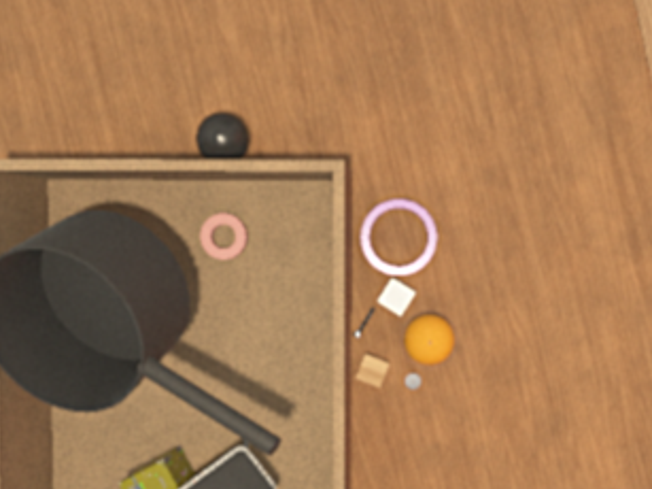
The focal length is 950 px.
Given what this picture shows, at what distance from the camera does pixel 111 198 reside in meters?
1.244

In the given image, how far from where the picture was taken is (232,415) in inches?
38.64

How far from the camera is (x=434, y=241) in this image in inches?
46.88

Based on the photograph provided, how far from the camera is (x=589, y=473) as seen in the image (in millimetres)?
1199

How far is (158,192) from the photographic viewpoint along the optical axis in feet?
4.067

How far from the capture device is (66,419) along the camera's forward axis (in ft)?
4.100

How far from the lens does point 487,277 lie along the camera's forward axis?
3.967ft

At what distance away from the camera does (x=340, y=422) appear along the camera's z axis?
1054mm

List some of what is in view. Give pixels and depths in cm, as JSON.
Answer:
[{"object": "pot", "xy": [88, 324], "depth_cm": 116.3}, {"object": "ball", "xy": [221, 137], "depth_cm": 116.9}]
